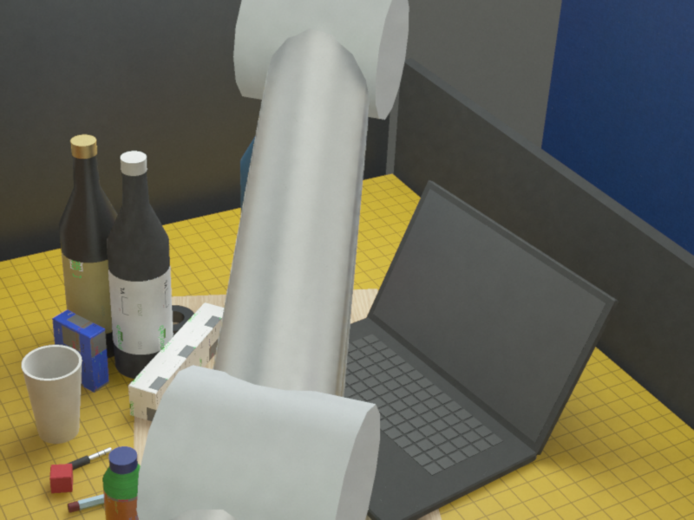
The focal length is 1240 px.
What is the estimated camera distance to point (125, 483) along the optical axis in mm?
1315

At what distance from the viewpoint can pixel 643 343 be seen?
162.1 cm

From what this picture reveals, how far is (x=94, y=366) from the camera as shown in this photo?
1.547m

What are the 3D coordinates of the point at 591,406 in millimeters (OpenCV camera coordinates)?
(312, 187, 1588)

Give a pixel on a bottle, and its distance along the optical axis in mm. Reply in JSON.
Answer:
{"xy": [121, 484], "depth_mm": 1314}

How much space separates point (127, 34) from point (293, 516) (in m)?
1.277

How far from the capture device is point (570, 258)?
172.1cm

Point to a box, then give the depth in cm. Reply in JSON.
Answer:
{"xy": [174, 359], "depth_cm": 155.6}

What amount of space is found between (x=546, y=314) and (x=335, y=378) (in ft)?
2.757

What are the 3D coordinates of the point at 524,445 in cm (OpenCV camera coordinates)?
(21.4, 22.3, 149.8)

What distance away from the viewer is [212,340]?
5.335 ft

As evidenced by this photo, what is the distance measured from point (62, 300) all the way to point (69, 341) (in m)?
0.200

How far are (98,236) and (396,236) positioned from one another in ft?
1.804

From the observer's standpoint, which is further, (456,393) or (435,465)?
(456,393)

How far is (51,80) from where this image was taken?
1757 millimetres

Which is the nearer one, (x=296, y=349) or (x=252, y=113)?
(x=296, y=349)

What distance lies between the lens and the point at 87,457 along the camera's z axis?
57.09 inches

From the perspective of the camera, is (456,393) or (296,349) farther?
(456,393)

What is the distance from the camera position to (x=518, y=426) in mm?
1510

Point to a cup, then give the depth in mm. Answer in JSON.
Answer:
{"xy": [54, 393], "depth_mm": 1433}
